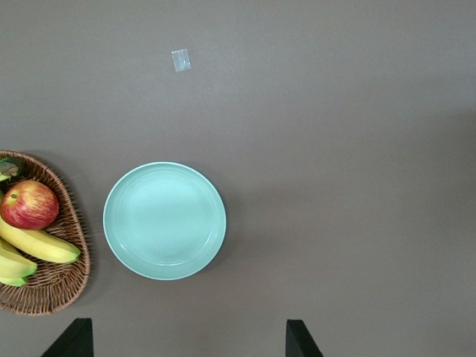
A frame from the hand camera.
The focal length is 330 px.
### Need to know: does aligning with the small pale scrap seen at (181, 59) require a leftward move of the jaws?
Yep

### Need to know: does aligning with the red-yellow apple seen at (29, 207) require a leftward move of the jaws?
Yep

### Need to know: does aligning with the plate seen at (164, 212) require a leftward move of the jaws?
Yep

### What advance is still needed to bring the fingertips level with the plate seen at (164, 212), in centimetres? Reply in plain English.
Along the tool axis, the plate seen at (164, 212) sits beyond the tool tip by 38.5 centimetres.

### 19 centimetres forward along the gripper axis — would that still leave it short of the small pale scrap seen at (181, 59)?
Yep

